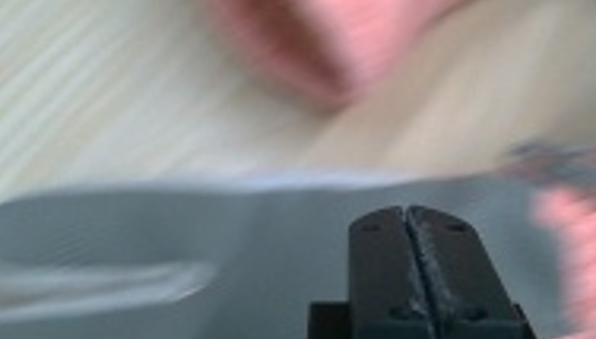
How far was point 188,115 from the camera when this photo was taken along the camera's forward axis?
194 mm

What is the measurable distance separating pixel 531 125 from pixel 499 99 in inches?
0.47

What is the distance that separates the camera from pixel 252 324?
0.520 ft

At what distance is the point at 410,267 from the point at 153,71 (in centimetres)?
12.7

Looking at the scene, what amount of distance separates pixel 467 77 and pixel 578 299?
0.258ft

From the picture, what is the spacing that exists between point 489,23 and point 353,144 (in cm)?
6.5

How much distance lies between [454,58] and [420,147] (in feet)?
0.11

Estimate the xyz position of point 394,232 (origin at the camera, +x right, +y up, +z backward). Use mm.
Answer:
(16, -10, -112)

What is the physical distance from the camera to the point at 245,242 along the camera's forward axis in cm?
16.6

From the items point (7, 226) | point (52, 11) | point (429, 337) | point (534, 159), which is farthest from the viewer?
point (52, 11)

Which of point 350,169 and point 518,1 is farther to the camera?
point 518,1

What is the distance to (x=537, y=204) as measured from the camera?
166 mm

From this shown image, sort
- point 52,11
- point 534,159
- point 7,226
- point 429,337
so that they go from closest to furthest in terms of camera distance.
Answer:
point 429,337 < point 7,226 < point 534,159 < point 52,11

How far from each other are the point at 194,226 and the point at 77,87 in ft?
0.20

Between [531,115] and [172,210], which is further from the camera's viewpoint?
[531,115]

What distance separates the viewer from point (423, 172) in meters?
0.19

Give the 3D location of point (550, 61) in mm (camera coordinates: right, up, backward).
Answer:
(78, 33, -211)

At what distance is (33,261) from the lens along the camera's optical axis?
159mm

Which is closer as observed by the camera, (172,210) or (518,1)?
(172,210)

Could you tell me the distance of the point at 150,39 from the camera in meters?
0.21

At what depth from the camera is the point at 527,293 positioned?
0.509ft

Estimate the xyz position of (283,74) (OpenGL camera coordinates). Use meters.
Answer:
(-0.004, 0.026, -0.195)

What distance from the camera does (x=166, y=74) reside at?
0.658 feet
